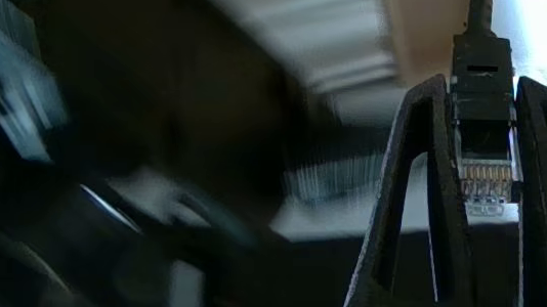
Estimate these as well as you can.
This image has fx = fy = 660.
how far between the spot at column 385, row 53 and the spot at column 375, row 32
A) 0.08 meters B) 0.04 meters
A)
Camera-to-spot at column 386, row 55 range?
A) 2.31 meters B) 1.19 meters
A)
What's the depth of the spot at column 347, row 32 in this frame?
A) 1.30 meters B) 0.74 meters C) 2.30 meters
C)
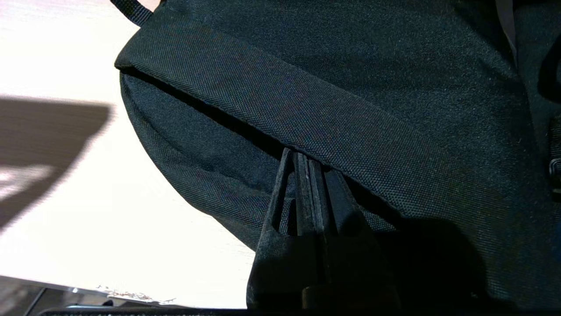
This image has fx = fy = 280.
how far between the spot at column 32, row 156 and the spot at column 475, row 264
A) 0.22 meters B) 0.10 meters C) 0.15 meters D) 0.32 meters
D)
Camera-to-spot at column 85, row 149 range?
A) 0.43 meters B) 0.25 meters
B)
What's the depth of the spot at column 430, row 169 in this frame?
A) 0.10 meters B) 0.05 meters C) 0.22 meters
A)
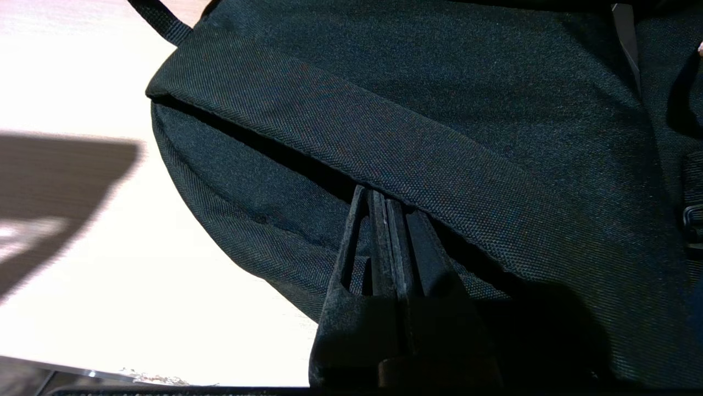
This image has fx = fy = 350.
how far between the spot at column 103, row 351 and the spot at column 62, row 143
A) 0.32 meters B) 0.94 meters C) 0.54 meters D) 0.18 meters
D)
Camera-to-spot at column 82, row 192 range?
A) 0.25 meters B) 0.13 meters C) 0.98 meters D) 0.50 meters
A)
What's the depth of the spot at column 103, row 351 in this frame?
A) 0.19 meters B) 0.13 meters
A)
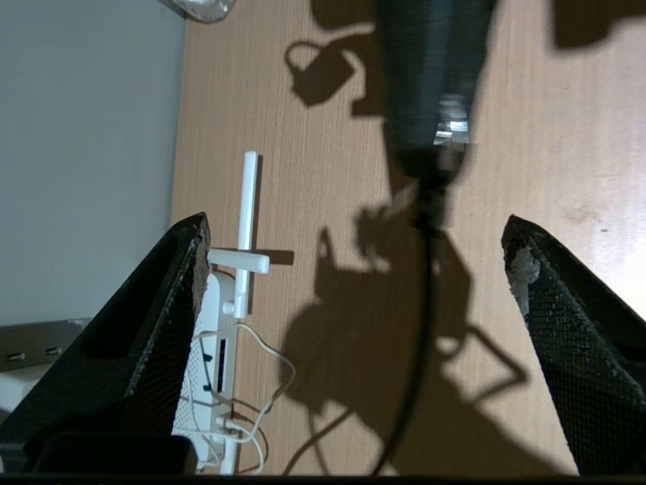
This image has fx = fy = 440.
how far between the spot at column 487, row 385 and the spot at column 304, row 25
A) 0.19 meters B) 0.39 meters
B)
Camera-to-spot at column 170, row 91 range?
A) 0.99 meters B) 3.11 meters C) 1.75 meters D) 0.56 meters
D)
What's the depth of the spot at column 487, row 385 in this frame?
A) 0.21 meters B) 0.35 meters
B)
